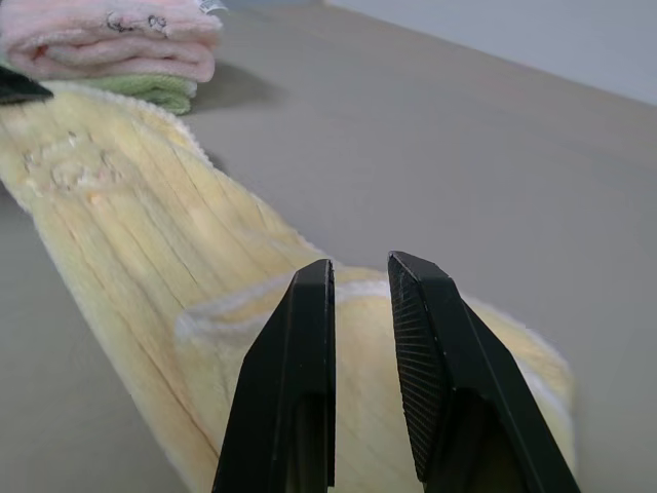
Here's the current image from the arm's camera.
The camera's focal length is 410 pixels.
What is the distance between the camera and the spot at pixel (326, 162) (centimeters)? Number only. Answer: 31.9
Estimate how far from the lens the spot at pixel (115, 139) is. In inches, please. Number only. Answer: 10.0
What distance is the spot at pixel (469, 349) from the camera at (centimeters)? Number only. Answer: 6.5
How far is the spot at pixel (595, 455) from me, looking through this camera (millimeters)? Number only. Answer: 156
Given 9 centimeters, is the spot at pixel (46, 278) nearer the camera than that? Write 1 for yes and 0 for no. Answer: 0
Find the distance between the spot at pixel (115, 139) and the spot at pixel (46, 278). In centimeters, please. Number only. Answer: 9.6
